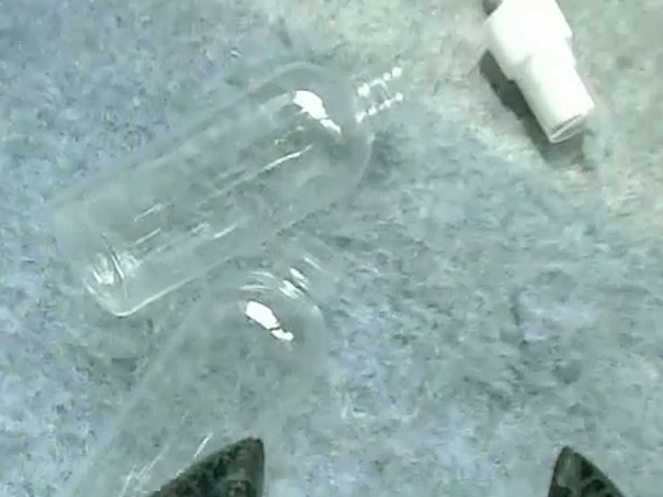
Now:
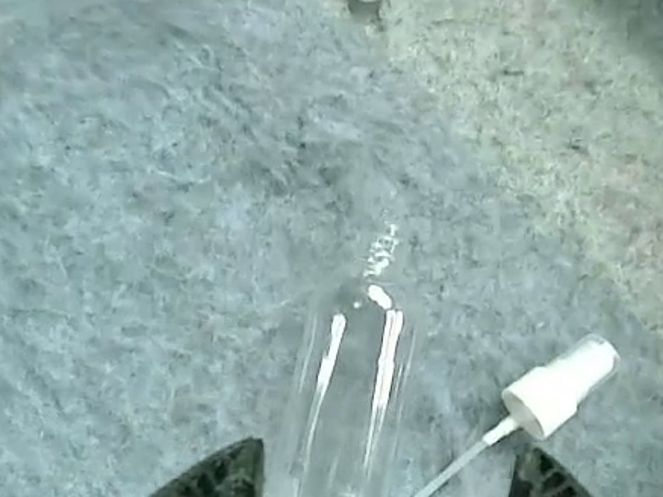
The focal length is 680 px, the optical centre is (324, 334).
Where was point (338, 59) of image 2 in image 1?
[543, 222]
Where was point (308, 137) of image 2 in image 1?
[530, 333]
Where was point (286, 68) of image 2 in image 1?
[482, 250]
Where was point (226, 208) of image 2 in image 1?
[446, 441]
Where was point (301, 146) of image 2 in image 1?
[524, 344]
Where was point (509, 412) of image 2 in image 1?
out of view
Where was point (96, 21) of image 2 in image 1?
[255, 257]
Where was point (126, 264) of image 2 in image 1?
out of view
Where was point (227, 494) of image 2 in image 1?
on the gripper
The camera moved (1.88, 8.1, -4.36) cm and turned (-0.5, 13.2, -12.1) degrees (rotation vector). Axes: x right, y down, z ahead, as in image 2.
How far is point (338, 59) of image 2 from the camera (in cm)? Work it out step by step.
In image 1: (543, 222)
Lens distortion: small
With the camera's turn undone = (543, 222) rotated by (0.5, -13.2, 12.1) degrees = (399, 252)
Shift in y = 252 - 59 = 193 px
Pixels from centre = 252 - 334 = -82 px
Depth = (focal length * move down - pixels from centre * move ahead) / shift = (680 * 8.1 - (-82) * (-4.36)) / 193 = (5508 - 357.52) / 193 = 5150.48 / 193 = 26.7 cm
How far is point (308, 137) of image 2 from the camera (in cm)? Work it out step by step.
In image 1: (530, 333)
Lens distortion: small
With the camera's turn undone = (530, 333) rotated by (0.5, -13.2, 12.1) degrees = (365, 353)
Shift in y = 353 - 137 = 216 px
Pixels from centre = 353 - 334 = 19 px
Depth = (focal length * move down - pixels from centre * move ahead) / shift = (680 * 8.1 - 19 * (-4.36)) / 216 = (5508 - (-82.84)) / 216 = 5590.84 / 216 = 25.9 cm
